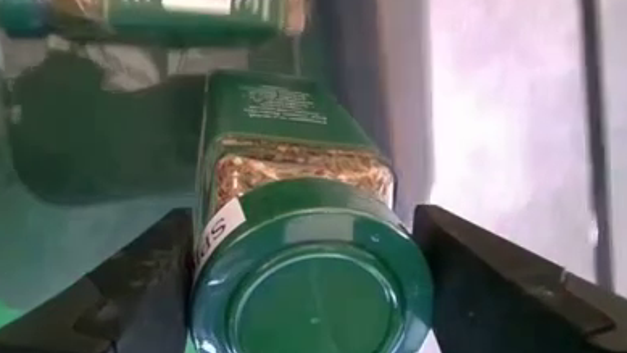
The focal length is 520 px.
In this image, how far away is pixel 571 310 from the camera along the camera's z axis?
0.228 feet

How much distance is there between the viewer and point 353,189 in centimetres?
9.7

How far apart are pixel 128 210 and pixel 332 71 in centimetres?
10.9

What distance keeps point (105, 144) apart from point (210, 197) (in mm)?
124

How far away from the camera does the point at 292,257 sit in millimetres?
88

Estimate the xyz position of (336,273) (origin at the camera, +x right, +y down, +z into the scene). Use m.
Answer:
(0.004, 0.016, 0.090)

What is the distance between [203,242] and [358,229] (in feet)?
0.09

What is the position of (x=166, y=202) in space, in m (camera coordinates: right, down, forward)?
(-0.065, 0.011, 0.227)

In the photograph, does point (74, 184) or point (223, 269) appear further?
point (74, 184)

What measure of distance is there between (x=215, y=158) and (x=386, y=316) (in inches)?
1.82

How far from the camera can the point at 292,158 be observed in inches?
4.29

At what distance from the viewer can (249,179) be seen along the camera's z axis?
0.10m

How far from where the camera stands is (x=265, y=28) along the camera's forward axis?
0.589 feet

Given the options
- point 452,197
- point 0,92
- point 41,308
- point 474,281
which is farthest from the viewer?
point 452,197

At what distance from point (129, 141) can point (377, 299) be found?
151mm

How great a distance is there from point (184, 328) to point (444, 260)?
0.154ft

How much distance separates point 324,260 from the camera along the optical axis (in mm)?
89

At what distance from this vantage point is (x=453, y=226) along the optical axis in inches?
3.87

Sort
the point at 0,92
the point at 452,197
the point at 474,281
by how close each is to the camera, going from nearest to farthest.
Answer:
the point at 474,281 < the point at 0,92 < the point at 452,197

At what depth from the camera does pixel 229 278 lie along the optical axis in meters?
0.09

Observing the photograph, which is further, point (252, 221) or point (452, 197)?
point (452, 197)

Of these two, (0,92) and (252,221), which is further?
(0,92)

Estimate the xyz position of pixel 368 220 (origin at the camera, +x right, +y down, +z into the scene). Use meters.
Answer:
(0.009, 0.007, 0.090)
